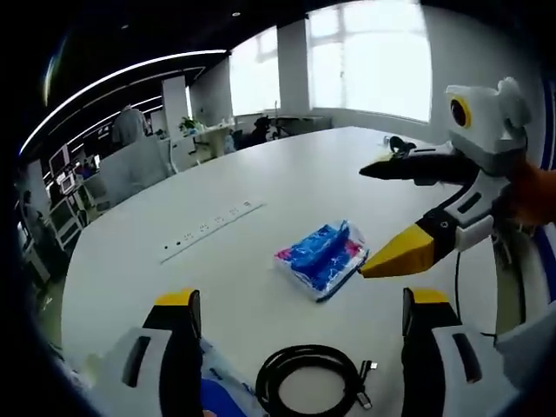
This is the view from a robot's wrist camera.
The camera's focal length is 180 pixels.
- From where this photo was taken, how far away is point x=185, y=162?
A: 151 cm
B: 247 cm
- B
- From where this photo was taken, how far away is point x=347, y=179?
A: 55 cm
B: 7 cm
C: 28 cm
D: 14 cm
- A
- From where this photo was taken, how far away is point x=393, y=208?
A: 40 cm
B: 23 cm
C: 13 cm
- A
